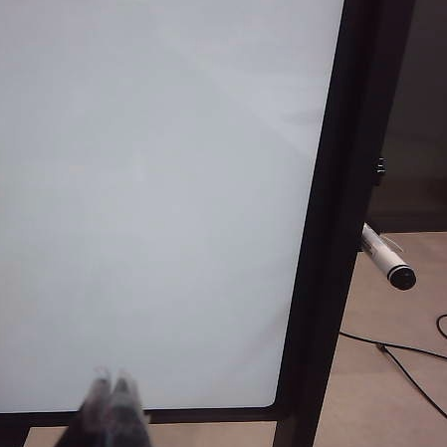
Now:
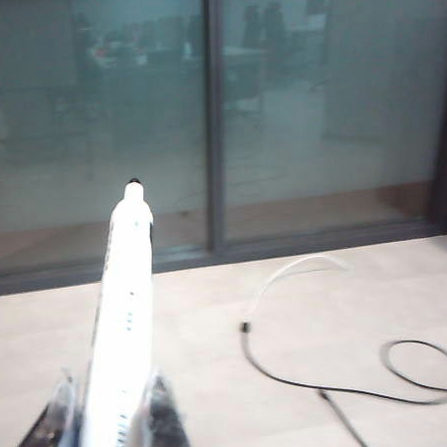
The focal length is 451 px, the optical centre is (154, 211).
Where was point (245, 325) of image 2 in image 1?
hidden
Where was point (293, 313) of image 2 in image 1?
hidden
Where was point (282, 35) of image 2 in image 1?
hidden
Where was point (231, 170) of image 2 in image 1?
hidden
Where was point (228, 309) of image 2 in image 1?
hidden
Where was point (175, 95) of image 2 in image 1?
hidden
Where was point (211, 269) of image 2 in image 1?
hidden
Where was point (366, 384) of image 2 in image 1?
[422, 345]
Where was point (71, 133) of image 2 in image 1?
hidden
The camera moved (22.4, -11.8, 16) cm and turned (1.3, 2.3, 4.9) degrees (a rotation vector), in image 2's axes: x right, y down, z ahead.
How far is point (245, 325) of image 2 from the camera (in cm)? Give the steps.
Match in image 1: hidden, so can't triangulate
Depth by eye ≈ 157.1 cm
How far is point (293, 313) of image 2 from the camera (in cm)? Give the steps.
Match in image 1: hidden, so can't triangulate
Depth by eye ≈ 167.9 cm
